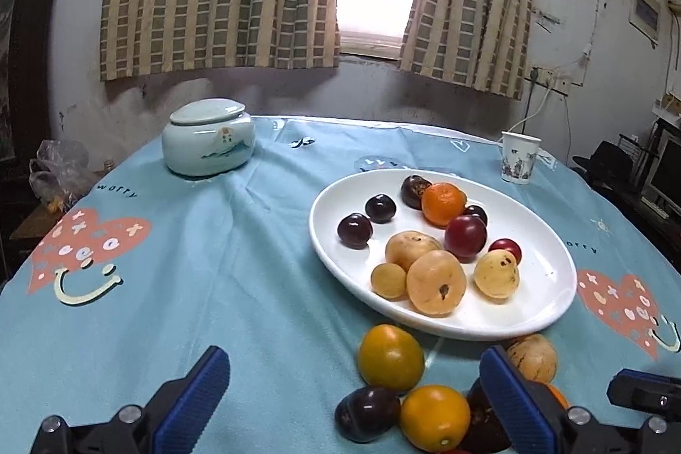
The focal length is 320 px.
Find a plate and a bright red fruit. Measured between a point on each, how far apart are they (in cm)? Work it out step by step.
Plate: at (546, 292), depth ≈ 25.1 cm
Bright red fruit: at (464, 236), depth ≈ 27.0 cm
Gap across the image ≈ 9.1 cm
Depth gap = 27.0 - 25.1 = 1.9 cm
Straight-line distance = √(gap across the image² + depth gap²) = √(9.1² + 1.9²) = 9.3 cm
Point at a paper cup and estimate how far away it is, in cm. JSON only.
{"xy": [520, 149], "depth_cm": 45.9}
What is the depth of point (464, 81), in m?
0.857
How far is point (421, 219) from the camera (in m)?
0.341
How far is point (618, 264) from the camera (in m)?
0.323
